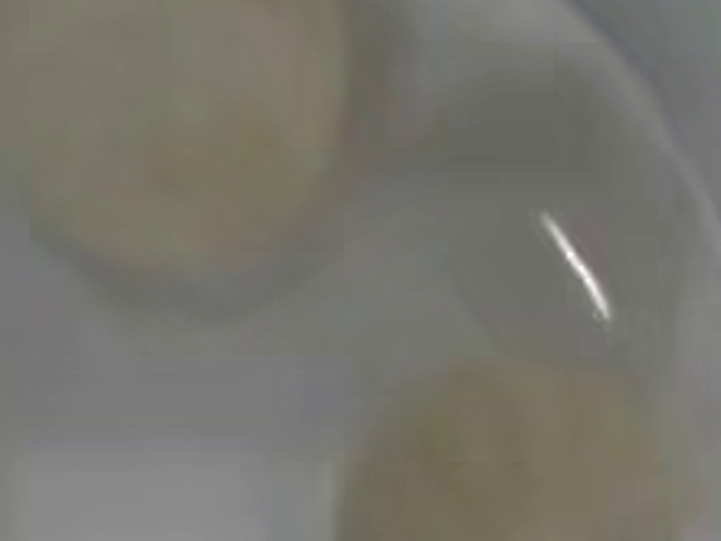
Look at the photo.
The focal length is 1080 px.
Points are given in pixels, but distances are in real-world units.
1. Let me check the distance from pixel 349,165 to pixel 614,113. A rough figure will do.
about 6 cm
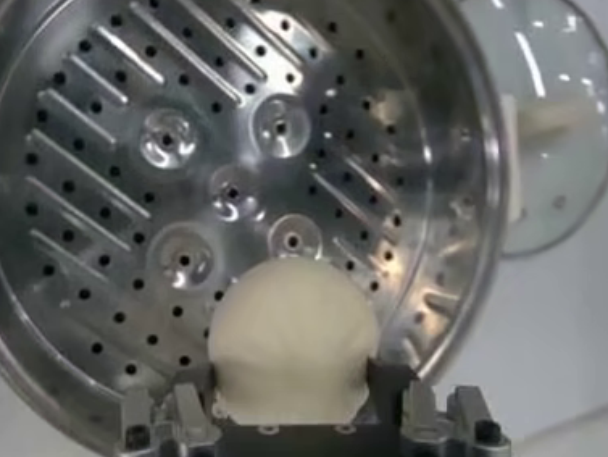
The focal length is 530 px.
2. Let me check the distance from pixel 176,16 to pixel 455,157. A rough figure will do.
about 19 cm
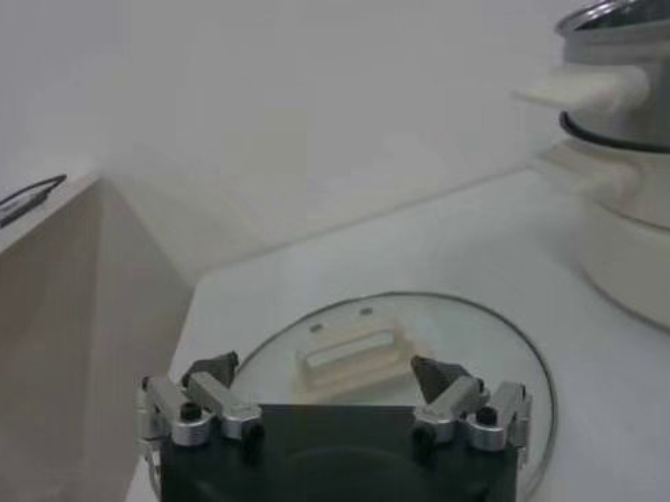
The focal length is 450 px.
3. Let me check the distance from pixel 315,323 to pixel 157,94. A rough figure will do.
about 36 cm
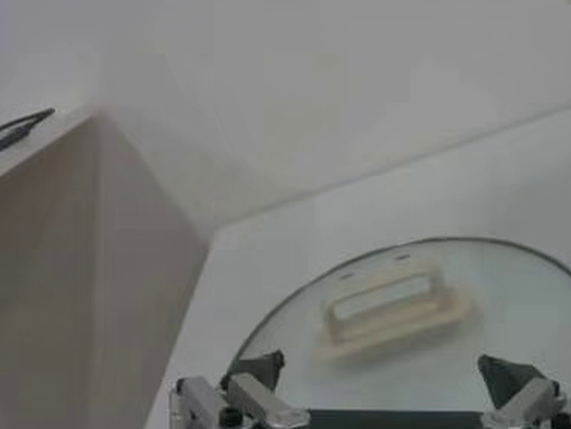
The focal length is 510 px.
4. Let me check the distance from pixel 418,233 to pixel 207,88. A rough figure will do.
about 31 cm
